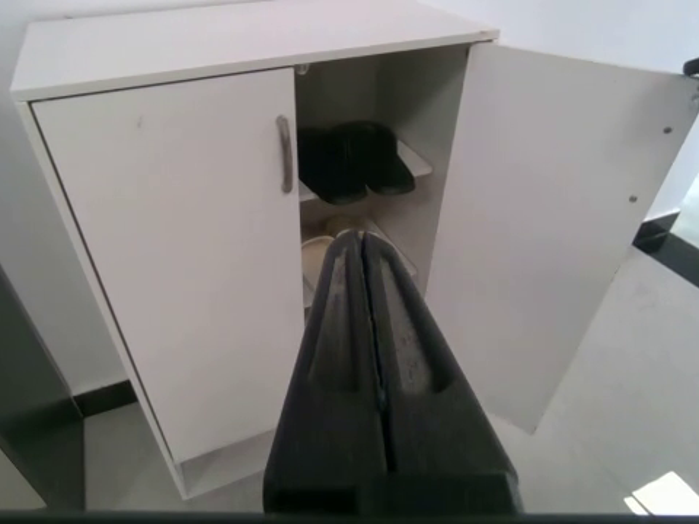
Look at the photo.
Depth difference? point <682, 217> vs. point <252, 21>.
Roughly 953 millimetres
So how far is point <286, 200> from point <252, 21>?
Roughly 240 millimetres
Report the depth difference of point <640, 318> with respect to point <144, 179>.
Roughly 833 millimetres
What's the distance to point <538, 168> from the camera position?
Roughly 682 millimetres
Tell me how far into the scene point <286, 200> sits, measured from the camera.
Roughly 613 millimetres
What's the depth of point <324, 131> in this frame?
Roughly 803 millimetres
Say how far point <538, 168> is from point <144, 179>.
Roughly 521 millimetres
